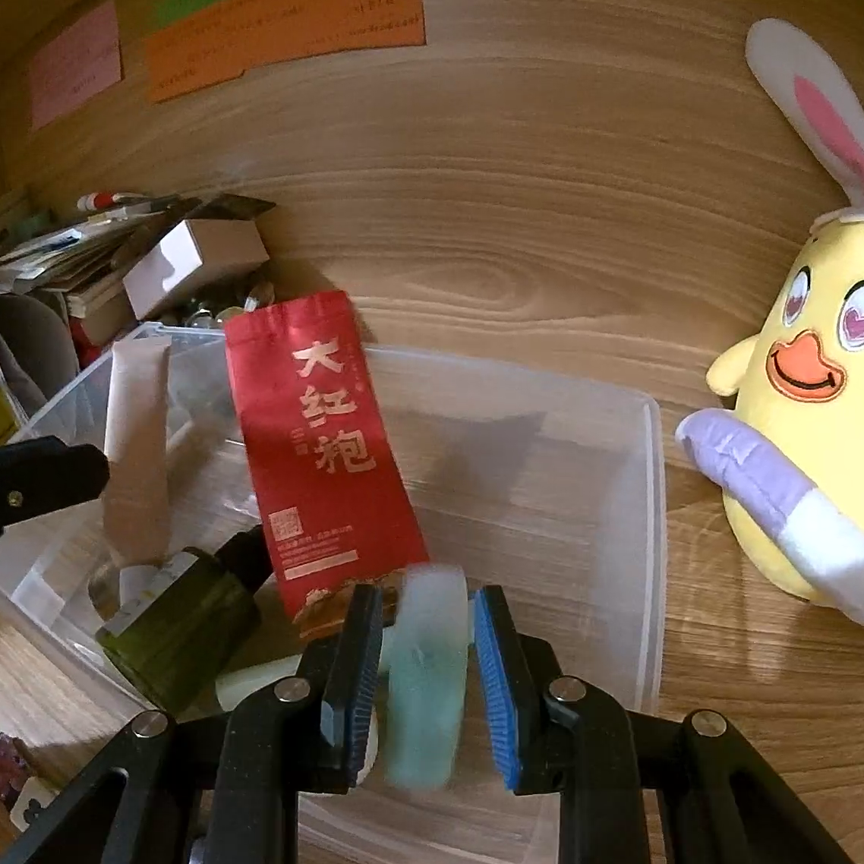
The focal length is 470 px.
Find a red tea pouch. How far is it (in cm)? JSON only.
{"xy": [336, 514], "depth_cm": 16.8}
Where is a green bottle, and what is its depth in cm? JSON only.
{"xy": [175, 634], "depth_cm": 13.4}
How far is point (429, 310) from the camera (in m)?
0.29
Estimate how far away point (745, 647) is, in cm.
16.2
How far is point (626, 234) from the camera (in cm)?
21.6
